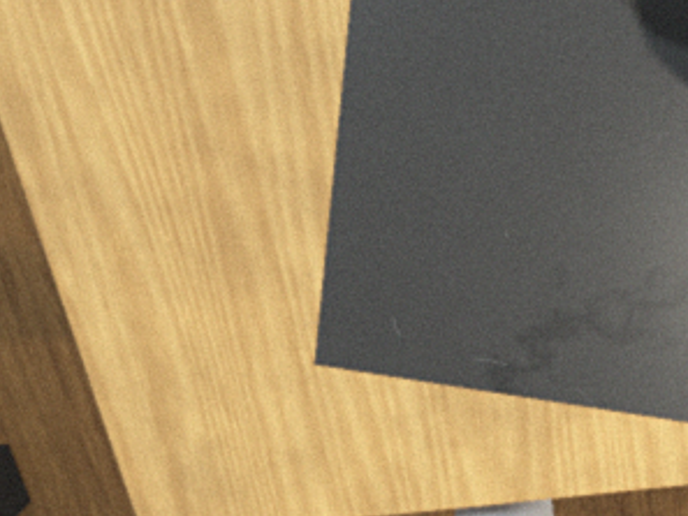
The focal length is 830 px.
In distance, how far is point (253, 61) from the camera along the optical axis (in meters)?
0.395

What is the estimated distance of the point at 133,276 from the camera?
44.0 centimetres

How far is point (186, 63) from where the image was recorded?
1.316ft

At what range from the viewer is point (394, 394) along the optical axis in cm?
43.7
